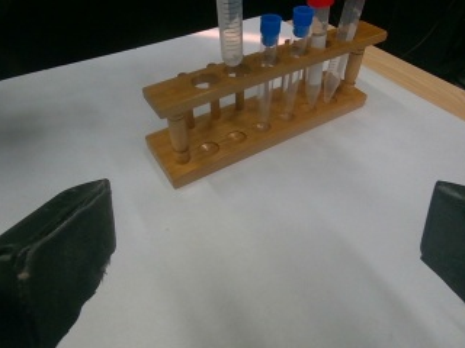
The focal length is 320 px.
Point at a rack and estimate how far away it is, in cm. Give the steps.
Location: (204, 141)
Edges: (147, 143), (363, 51)
Apparent size = sqrt((363 - 147)^2 + (143 - 51)^2) = 235 px
Real size ≈ 23.5 cm
Distance from the camera = focal length * real size / apparent size = 320 * 23.5 / 235 = 32.0 cm
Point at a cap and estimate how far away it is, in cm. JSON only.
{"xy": [271, 19], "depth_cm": 23.8}
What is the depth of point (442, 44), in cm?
133.2
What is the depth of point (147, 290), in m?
0.219
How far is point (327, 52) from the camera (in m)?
0.282
